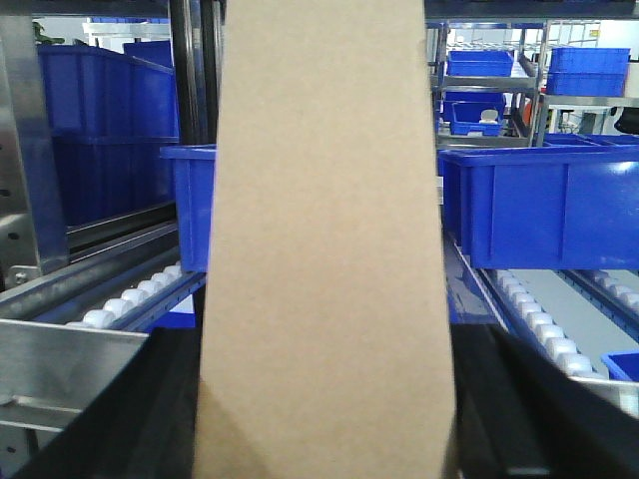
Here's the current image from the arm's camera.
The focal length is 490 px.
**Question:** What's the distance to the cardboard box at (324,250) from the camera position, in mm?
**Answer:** 92 millimetres from the camera.

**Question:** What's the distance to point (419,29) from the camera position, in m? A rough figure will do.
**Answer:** I'd estimate 0.10 metres.

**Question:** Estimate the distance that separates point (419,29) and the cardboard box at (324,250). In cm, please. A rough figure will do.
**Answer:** Looks like 5 centimetres.

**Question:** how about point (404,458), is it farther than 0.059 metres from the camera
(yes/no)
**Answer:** yes

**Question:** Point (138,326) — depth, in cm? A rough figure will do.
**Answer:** Somewhere near 56 centimetres.

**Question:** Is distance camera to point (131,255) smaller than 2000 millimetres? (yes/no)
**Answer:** yes

